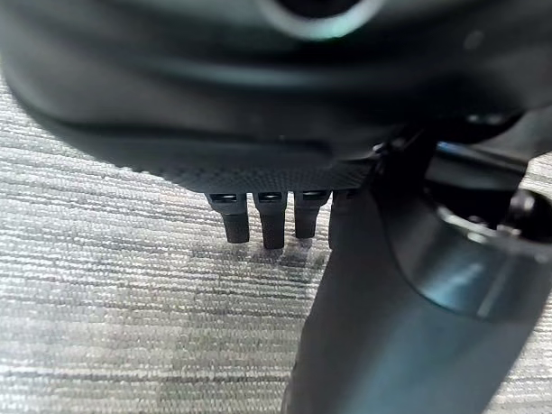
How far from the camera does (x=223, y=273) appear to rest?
0.617ft

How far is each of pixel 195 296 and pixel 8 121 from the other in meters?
0.20

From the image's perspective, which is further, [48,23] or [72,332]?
[72,332]

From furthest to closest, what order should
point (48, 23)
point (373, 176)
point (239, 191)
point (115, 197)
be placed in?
point (115, 197)
point (239, 191)
point (373, 176)
point (48, 23)

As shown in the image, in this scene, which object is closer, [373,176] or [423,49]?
[423,49]

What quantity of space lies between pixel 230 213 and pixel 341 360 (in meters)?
0.09

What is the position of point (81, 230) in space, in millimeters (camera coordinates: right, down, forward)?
(-126, 16, 184)

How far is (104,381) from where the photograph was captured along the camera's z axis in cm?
14.4

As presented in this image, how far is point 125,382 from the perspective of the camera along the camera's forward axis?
5.72 inches

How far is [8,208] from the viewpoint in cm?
18.2

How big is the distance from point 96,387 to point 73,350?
0.078ft

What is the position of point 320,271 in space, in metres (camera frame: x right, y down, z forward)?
(0.034, 0.049, 0.204)

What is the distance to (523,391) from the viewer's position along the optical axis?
0.18m

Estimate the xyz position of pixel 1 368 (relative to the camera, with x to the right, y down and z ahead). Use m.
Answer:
(-0.138, 0.081, 0.137)

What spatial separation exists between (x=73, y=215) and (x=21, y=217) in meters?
0.03

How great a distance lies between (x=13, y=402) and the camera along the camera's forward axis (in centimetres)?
13.1

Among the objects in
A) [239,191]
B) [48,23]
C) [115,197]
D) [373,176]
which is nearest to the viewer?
[48,23]

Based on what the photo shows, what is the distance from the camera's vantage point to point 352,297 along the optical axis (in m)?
0.06

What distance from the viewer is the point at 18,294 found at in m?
0.16

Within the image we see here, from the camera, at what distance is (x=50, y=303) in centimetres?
15.8

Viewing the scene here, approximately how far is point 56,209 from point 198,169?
171 millimetres

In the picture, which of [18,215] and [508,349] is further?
[18,215]

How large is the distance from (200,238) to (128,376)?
0.09 metres
